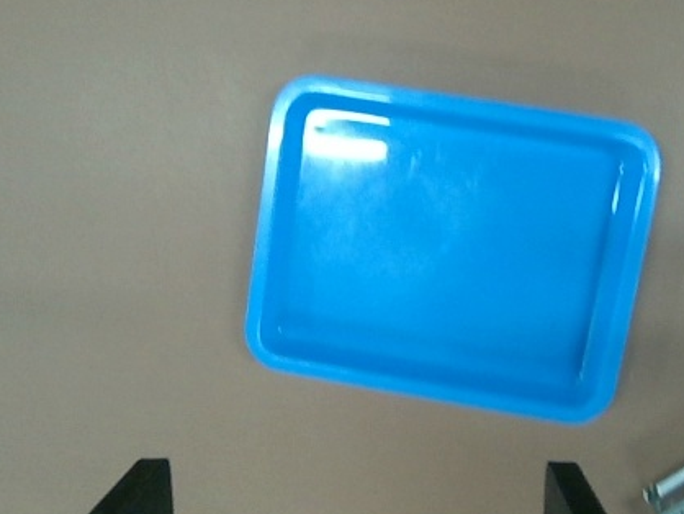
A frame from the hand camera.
Input: Can the camera see the blue tray right now? (Y/N)
Output: Y
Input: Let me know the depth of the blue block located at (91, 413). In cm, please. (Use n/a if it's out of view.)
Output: n/a
